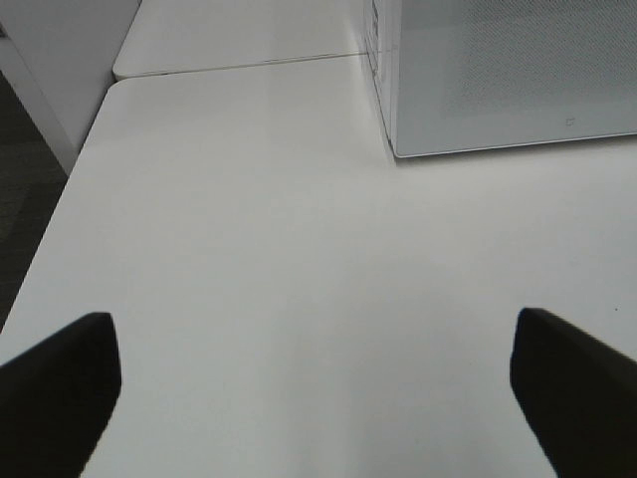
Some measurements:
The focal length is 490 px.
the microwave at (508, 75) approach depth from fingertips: 36 cm
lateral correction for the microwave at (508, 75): 18 cm right
